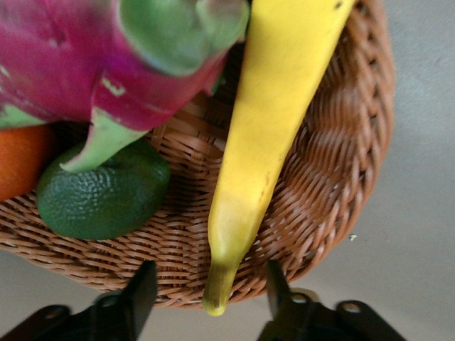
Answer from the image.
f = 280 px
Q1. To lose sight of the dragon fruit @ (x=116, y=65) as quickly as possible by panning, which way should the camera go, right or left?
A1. right

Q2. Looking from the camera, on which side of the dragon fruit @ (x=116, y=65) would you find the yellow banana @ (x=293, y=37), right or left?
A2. right

